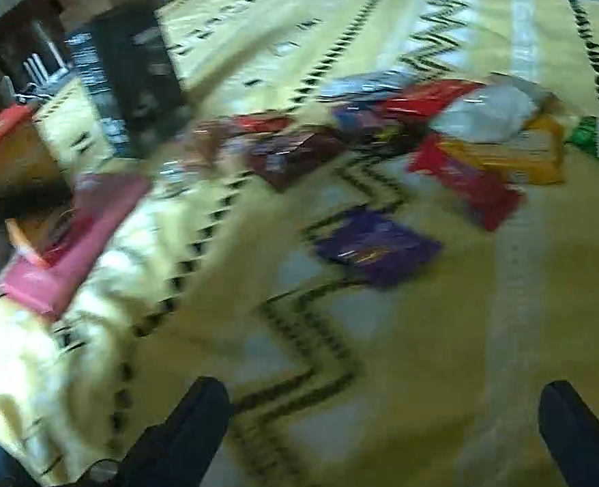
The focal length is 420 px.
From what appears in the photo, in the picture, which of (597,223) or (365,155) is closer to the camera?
(597,223)

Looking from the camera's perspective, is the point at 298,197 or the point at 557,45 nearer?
the point at 298,197

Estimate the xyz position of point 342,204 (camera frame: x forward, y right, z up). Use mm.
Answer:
(314, 32, 29)

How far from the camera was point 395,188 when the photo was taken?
306 millimetres

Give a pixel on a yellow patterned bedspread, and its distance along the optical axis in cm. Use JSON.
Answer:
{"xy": [524, 360], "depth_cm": 18.1}

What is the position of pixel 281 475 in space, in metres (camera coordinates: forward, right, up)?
(0.180, -0.013, -0.110)

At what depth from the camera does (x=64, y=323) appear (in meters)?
0.329

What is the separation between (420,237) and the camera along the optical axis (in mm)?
259

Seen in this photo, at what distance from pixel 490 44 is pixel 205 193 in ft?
1.229

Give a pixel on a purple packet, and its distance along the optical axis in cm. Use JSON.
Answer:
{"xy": [377, 246], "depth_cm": 26.2}

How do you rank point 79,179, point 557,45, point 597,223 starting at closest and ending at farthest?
point 597,223 → point 557,45 → point 79,179

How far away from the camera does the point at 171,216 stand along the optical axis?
0.380 meters

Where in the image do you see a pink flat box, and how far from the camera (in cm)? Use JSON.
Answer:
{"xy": [74, 244], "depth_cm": 38.8}

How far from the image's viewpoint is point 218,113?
1.622 ft

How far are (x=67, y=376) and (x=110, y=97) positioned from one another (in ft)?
1.016

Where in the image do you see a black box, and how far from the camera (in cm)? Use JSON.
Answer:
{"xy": [128, 77], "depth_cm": 43.5}

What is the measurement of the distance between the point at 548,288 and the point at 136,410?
0.873ft

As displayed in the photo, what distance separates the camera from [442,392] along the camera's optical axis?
0.610ft

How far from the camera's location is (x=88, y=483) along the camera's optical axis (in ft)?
0.229

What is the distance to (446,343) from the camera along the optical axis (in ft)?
0.671

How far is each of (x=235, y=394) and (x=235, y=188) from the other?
205mm
